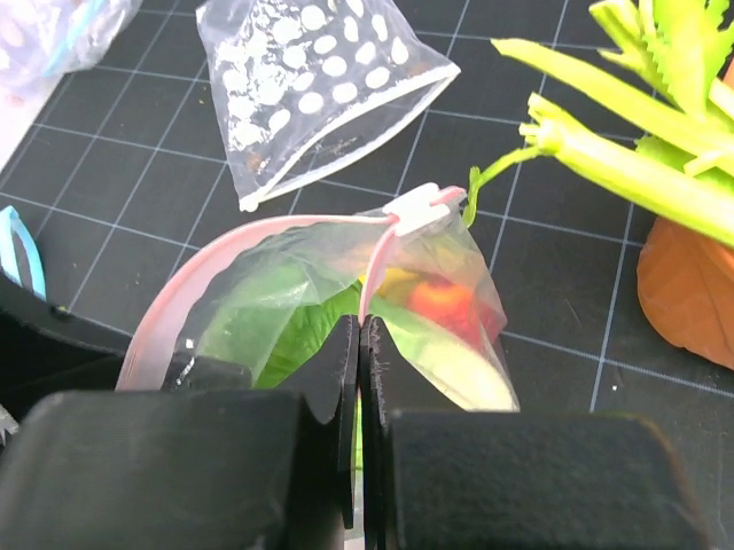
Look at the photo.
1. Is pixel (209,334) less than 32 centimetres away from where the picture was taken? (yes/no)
yes
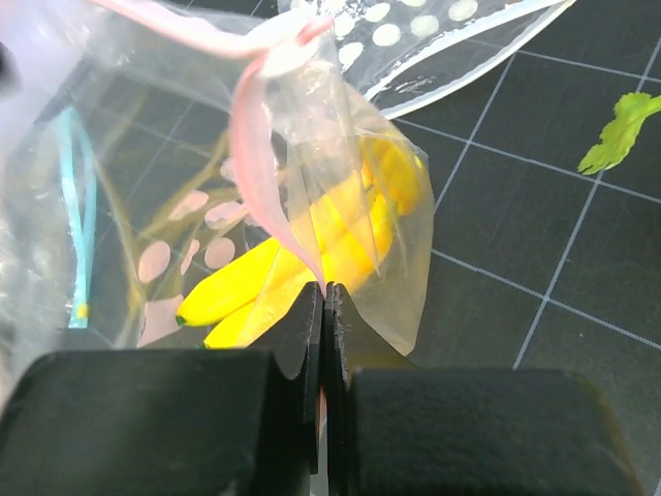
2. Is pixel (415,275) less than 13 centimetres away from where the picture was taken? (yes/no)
no
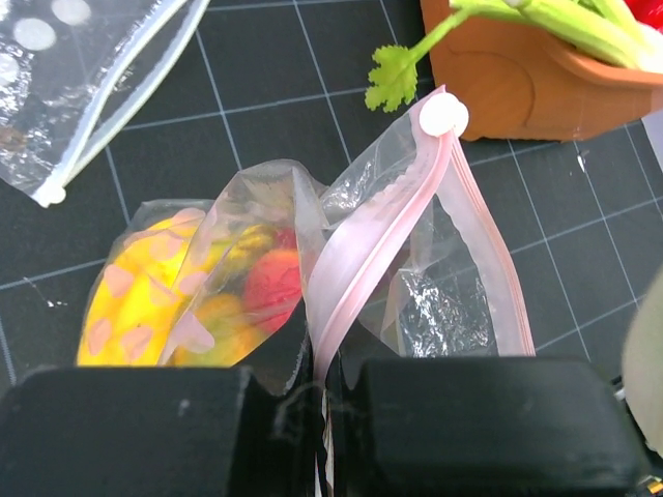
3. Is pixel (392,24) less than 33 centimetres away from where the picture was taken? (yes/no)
no
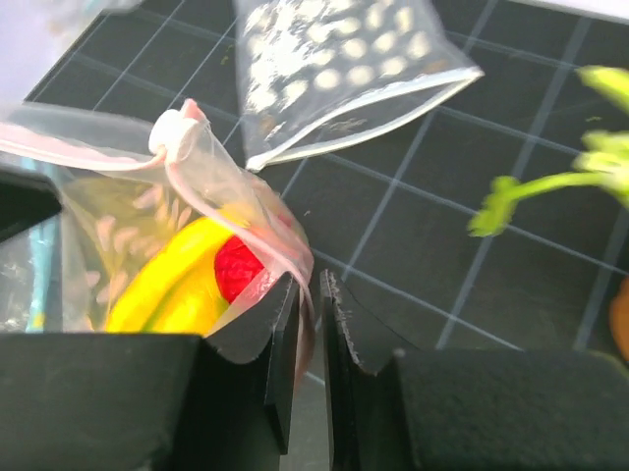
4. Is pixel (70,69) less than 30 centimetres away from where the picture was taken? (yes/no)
no
